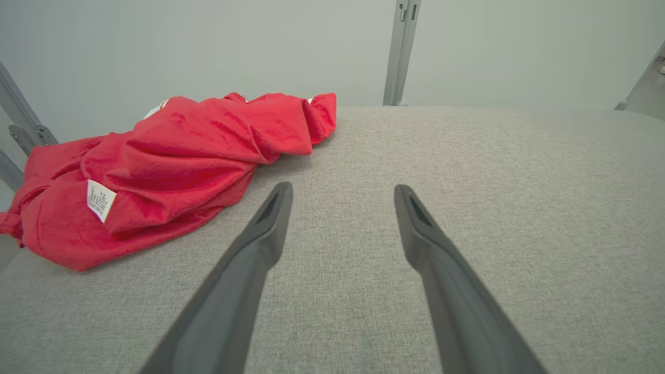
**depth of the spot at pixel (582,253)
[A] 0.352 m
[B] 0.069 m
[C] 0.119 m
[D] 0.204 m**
[D] 0.204 m

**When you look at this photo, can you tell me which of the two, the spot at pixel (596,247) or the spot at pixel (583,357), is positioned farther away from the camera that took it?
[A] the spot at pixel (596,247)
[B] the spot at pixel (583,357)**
[A] the spot at pixel (596,247)

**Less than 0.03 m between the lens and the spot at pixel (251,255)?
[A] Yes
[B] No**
[B] No

